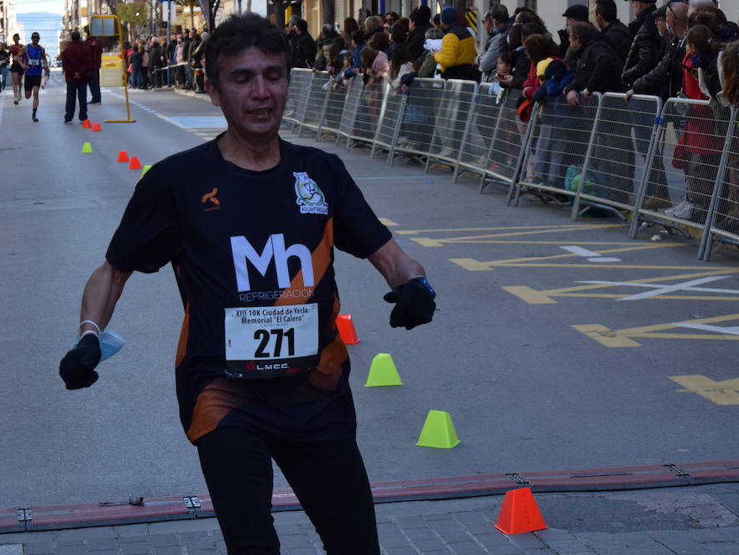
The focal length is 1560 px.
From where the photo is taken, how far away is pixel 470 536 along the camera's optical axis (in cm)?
542

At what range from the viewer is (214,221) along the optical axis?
371cm

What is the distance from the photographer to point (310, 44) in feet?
104

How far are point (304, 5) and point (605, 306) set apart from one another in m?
55.0

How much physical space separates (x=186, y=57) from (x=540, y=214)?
40949mm

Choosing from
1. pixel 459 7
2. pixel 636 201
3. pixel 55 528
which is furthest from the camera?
pixel 459 7

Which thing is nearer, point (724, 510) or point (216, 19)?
point (724, 510)

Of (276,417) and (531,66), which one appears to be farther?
(531,66)

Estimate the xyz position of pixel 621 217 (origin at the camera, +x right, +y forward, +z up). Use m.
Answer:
(2.29, 14.32, 0.55)

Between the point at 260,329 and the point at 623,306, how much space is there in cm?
665

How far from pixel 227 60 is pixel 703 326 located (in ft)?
20.0

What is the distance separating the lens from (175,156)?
3828mm

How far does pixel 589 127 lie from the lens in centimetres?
1436

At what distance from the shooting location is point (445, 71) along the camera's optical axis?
1903cm

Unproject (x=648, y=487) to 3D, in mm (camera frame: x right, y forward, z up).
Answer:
(1068, 6012, -802)

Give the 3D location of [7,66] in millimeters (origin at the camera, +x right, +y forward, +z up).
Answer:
(-15585, 66900, 9087)

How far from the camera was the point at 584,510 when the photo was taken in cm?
574

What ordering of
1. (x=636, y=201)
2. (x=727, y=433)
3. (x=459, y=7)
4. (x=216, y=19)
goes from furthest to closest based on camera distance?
(x=216, y=19) > (x=459, y=7) > (x=636, y=201) > (x=727, y=433)

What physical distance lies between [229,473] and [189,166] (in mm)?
746

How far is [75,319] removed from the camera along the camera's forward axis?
9.82 meters

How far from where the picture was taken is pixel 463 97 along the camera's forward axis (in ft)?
58.7

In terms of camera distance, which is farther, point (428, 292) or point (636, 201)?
point (636, 201)

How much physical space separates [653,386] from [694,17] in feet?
19.5
